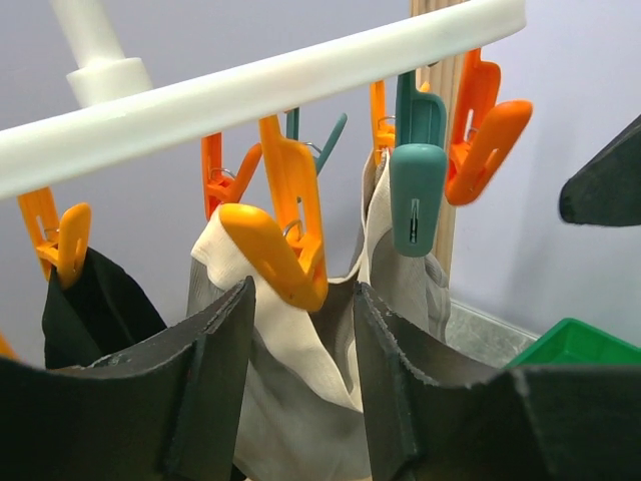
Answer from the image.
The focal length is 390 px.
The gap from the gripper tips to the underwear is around 14 centimetres.
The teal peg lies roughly 6 centimetres from the fingertips.
